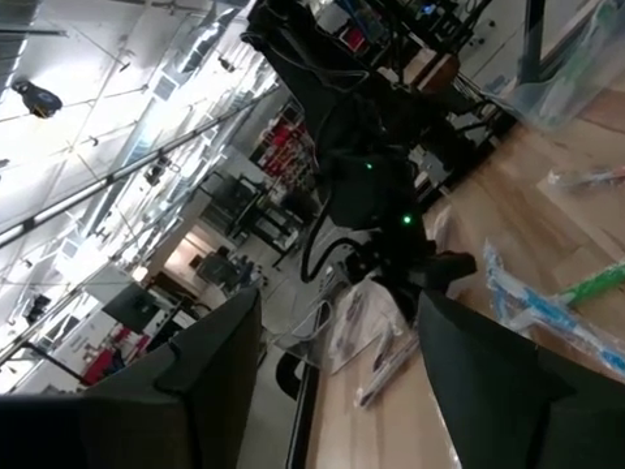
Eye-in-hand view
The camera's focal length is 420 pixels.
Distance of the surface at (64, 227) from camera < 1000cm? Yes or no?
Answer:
yes
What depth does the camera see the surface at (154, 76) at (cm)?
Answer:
Close to 519.5cm.
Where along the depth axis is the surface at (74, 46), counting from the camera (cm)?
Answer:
Maybe 371.3cm.
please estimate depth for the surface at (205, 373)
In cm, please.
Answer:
Its depth is about 6.3cm.
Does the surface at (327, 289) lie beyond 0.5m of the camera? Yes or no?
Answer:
yes
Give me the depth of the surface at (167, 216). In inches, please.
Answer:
216.7in from the camera.
